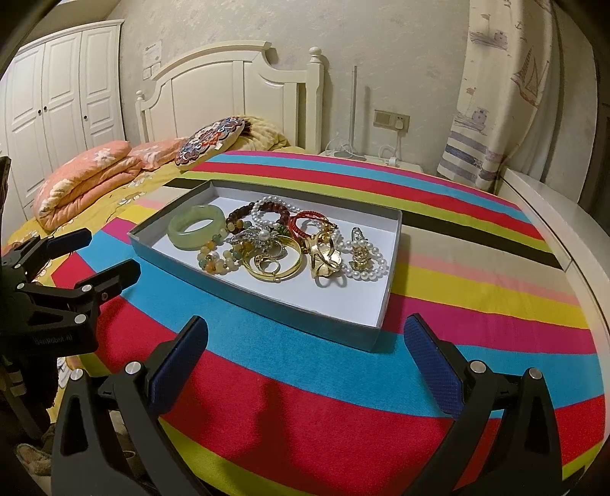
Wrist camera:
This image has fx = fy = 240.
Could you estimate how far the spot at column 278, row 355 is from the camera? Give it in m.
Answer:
0.157
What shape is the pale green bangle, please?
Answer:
A round ring
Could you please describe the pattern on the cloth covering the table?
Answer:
It has bold stripes in many colours, including red, blue, yellow, pink and black.
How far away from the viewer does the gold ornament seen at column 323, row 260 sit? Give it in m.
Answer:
0.204
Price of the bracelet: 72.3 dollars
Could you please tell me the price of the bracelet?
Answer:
72.3 dollars
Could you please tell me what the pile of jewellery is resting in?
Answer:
A shallow box with a white inside
